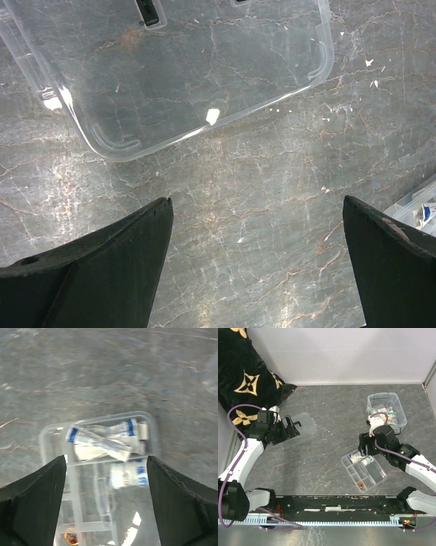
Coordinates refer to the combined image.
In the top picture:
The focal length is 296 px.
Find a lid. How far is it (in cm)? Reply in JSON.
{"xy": [171, 68], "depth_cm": 22.8}
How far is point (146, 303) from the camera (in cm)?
11.4
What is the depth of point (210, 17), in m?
0.23
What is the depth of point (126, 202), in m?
0.24
